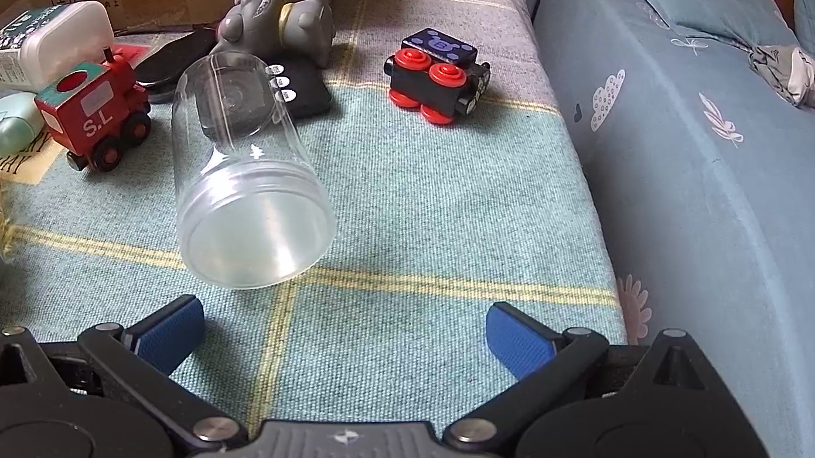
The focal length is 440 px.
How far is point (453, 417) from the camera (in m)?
0.128
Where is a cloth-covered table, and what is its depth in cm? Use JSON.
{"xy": [420, 199], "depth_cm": 19.1}
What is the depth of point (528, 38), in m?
0.301
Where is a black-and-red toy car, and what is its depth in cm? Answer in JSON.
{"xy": [437, 82], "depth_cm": 20.7}
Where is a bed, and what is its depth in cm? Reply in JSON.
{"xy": [713, 129], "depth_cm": 43.0}
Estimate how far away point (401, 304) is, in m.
0.157
